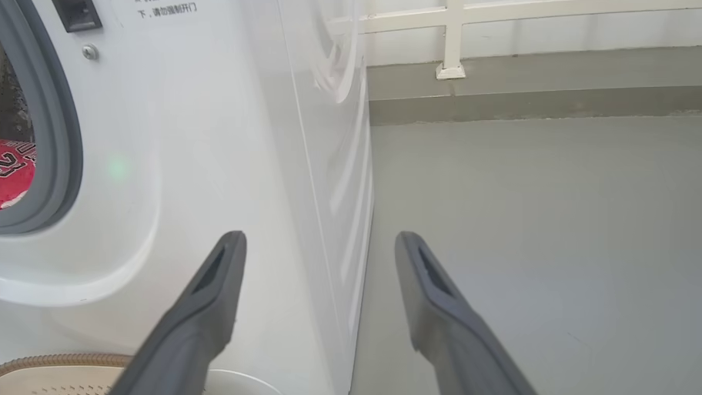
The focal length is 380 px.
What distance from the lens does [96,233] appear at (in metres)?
0.29

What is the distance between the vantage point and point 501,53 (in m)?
0.99

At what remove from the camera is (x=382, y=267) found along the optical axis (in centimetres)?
62.3

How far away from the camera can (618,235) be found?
2.093ft

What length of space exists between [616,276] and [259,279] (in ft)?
1.79

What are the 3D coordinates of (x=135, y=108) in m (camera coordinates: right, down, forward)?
(-0.126, -0.052, 0.206)

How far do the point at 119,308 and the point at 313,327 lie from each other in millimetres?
174

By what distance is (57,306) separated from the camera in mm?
327

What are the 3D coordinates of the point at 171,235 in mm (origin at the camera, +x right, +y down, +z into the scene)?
(-122, 27, 245)

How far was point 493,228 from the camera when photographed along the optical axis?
67.5 cm

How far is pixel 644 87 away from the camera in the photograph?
858 mm

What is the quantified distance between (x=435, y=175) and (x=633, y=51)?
2.086 feet

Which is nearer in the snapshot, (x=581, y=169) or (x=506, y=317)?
(x=506, y=317)

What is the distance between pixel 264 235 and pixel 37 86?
167mm

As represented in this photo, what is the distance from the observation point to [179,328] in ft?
0.23

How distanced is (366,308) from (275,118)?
16.69 inches

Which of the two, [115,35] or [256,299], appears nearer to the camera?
[115,35]

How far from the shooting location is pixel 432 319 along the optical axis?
75mm

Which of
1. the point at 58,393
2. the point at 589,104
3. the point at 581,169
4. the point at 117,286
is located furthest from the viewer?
the point at 589,104

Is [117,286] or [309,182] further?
[117,286]

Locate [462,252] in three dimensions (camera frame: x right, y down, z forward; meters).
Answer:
(0.179, 0.090, 0.638)

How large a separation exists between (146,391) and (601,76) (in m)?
1.09

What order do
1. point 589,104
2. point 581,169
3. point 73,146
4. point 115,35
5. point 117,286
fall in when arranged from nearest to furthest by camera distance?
point 115,35
point 73,146
point 117,286
point 581,169
point 589,104
